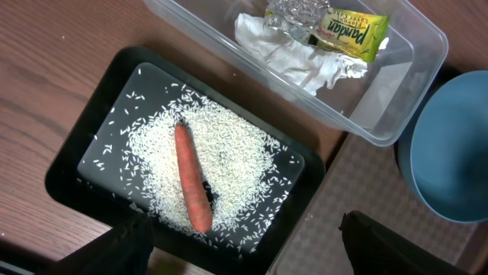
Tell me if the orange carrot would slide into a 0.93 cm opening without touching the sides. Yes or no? no
